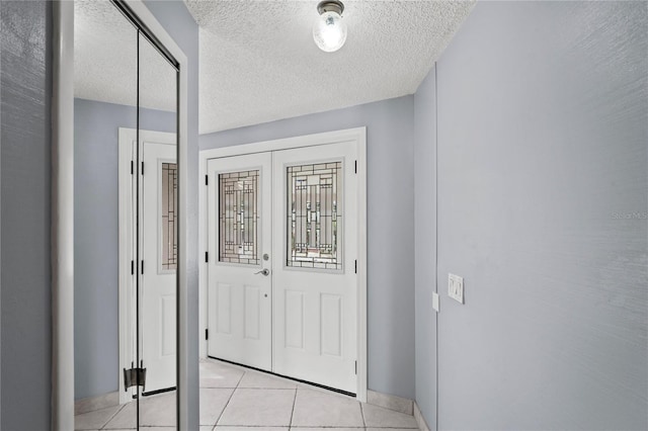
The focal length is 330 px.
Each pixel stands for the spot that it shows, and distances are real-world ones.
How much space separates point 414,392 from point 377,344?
43 centimetres

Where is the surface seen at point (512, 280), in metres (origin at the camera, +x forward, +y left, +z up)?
(1.21, -0.69, -0.24)

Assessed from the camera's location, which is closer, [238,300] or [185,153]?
[185,153]

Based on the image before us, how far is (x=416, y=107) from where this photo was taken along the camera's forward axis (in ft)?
8.21

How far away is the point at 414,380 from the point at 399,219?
4.08 ft

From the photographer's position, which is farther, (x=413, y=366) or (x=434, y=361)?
(x=413, y=366)

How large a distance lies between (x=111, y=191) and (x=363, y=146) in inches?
78.9

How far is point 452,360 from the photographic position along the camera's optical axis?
1.79 m

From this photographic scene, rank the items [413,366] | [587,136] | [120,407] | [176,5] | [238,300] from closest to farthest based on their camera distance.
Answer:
[587,136] → [120,407] → [176,5] → [413,366] → [238,300]

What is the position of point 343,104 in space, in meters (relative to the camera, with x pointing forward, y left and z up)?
(2.75, -0.16, 0.92)

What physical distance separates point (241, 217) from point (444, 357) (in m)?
2.23

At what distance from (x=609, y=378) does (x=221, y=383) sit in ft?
9.67

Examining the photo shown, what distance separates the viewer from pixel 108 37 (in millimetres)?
990

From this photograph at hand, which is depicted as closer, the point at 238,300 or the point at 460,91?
the point at 460,91

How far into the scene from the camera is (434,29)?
1688mm

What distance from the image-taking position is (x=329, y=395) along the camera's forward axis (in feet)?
9.16

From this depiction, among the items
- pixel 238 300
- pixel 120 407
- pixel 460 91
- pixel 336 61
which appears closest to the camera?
pixel 120 407

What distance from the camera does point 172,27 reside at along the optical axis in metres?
1.39

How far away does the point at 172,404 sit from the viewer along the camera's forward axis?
142 cm

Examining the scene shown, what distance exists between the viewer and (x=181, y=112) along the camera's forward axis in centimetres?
148

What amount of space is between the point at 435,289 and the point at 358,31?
5.07ft

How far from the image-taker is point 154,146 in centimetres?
130

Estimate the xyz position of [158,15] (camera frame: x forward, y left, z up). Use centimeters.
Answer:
(127, 64, 77)
